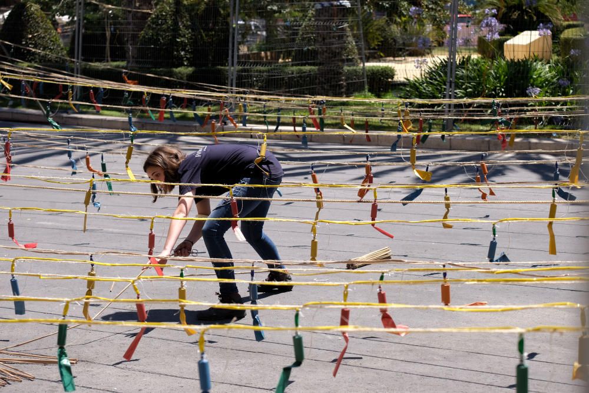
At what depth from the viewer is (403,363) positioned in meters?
4.48

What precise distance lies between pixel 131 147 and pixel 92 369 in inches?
131

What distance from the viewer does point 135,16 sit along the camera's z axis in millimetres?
19375

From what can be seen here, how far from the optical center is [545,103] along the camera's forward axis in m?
13.4

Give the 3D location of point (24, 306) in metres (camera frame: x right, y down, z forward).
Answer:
(-1.87, 0.76, 5.18)

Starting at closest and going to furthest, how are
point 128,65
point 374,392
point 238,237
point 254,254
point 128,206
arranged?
point 374,392 < point 238,237 < point 254,254 < point 128,206 < point 128,65

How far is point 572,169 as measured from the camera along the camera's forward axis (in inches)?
246

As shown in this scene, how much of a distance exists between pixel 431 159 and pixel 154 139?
5.53 meters

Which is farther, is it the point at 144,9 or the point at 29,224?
the point at 144,9

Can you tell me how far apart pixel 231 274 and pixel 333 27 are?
1278 centimetres

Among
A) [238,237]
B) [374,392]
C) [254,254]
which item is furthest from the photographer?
[254,254]

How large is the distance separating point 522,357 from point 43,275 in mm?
2461

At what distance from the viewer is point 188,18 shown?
1861 cm

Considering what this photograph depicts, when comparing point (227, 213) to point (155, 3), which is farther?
point (155, 3)

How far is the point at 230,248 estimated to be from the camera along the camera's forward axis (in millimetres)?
7223

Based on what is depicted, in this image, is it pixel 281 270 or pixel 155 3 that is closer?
pixel 281 270

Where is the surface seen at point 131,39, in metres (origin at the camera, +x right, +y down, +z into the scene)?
(-4.08, -3.93, 18.66)

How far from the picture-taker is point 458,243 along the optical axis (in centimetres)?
728

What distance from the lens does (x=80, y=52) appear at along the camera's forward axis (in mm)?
17297

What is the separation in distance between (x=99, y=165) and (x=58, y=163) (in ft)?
2.17

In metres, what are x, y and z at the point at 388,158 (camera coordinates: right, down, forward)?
(1.54, -0.63, 12.23)

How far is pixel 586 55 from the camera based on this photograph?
283cm

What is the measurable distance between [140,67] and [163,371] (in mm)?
14863
